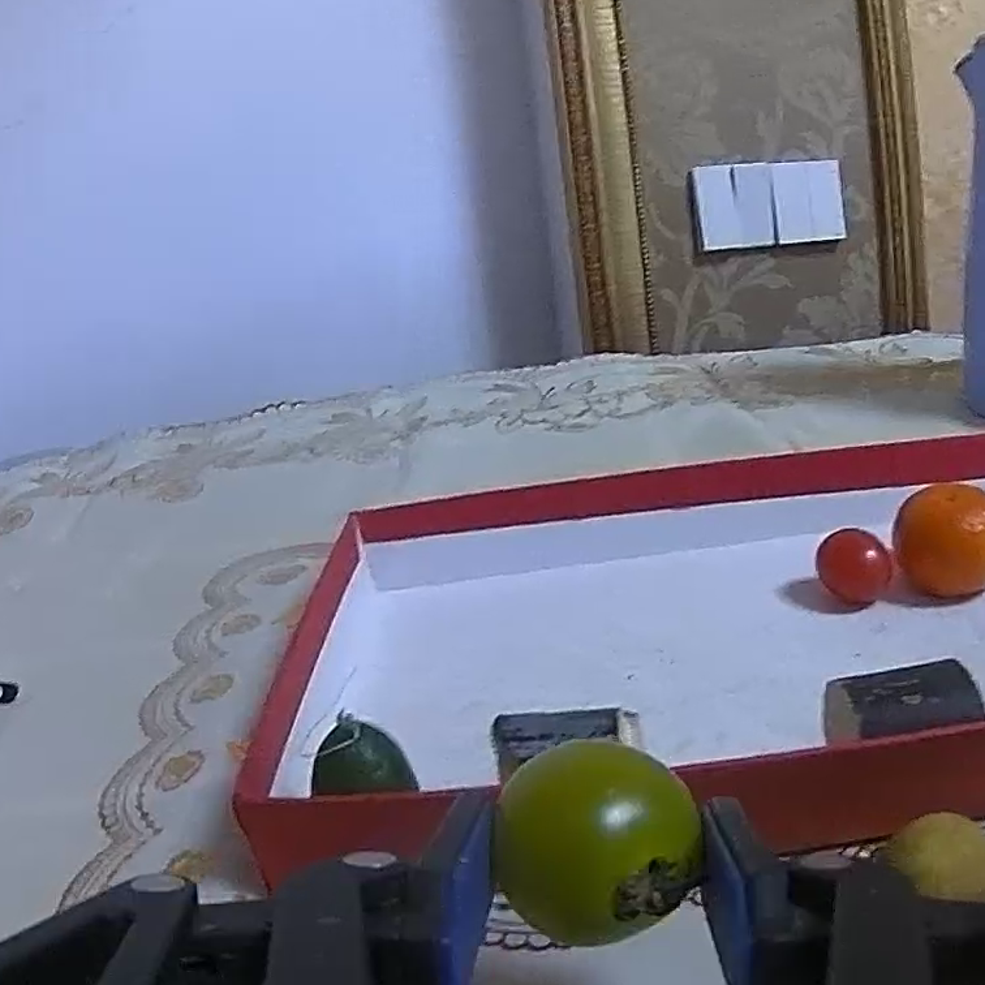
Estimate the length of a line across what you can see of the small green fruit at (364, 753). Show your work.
Real size ≈ 2.2 cm
Edge pixels: (314, 753), (405, 753)
Size in pixels = 405 − 314 = 91 px
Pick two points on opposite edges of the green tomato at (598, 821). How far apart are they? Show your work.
Real size ≈ 3.1 cm
Edge pixels: (598, 740), (598, 945)
Size in pixels = 945 − 740 = 205 px
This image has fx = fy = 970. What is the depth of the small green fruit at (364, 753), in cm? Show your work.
Distance from the camera = focal length × real size / size in pixels = 970 × 2.2 / 91 = 23.5 cm
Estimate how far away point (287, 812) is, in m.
0.209
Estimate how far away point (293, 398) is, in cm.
98.0
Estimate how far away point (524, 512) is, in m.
0.379
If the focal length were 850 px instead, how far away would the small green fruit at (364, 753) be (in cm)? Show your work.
Distance from the camera = focal length × real size / size in pixels = 850 × 2.2 / 91 = 20.5 cm
